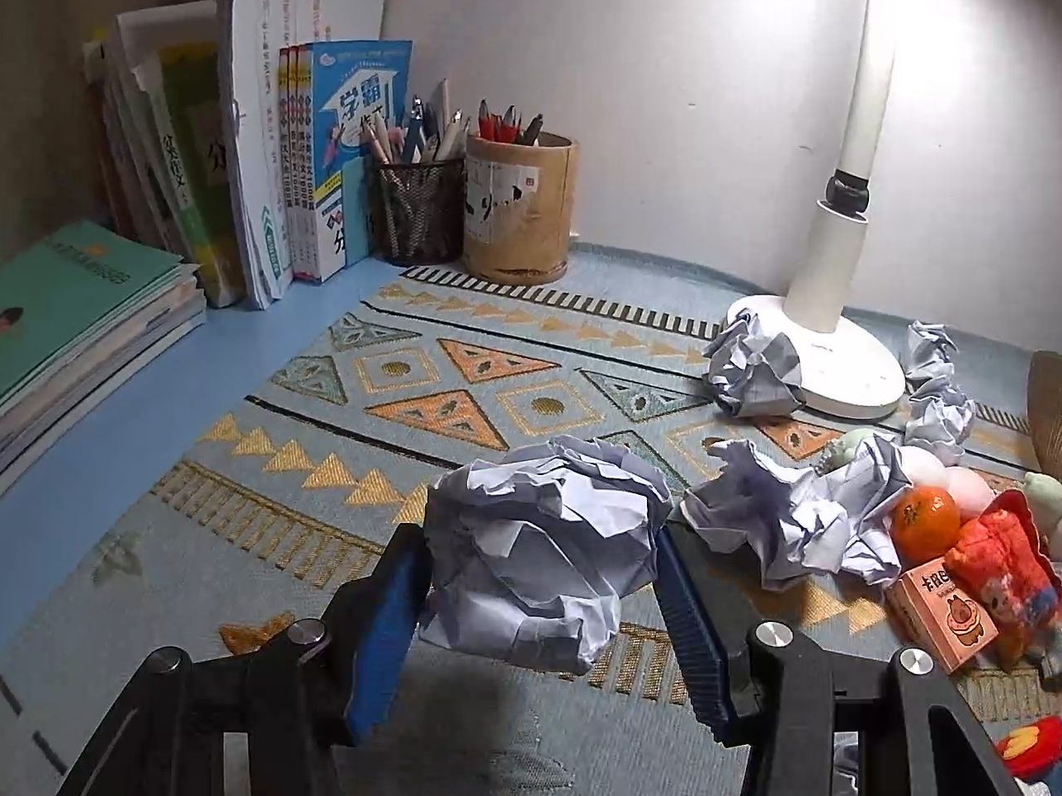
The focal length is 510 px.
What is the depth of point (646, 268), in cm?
45.9
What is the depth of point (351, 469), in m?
0.240
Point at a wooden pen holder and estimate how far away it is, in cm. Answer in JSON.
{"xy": [517, 190], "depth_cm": 36.7}
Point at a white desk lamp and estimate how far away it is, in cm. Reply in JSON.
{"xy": [852, 376], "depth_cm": 31.6}
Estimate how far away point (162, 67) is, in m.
0.241
